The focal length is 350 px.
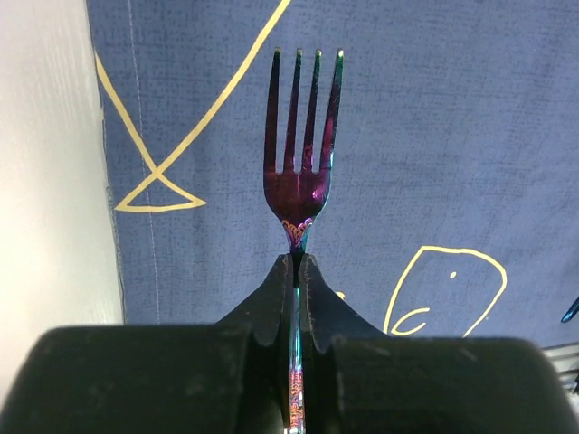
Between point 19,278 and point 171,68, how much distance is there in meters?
0.157

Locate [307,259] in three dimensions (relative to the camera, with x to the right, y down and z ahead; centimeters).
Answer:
(0.5, 1.6, 13.5)

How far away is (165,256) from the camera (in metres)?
0.228

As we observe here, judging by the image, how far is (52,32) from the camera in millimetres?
165

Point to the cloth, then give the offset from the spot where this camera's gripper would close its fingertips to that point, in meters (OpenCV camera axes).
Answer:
[434,136], offset (0.094, -0.074, 0.088)

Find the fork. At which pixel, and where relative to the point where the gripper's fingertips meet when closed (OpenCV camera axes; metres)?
(297, 188), offset (0.000, -0.030, -0.019)

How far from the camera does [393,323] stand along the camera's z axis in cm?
30.9

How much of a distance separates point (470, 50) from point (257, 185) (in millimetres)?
157

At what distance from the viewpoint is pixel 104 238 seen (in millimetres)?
214

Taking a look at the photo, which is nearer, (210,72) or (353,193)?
(210,72)

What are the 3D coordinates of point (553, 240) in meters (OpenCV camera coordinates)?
(0.231, 0.021, 0.312)

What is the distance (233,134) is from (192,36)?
54mm

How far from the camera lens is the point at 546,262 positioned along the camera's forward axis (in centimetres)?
32.3

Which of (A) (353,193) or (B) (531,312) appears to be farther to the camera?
(B) (531,312)

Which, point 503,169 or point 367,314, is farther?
point 367,314

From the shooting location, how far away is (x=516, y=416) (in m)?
0.029

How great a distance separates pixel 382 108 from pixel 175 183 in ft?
0.440

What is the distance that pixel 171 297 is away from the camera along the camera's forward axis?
0.243 m

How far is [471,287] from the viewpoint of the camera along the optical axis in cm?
31.2
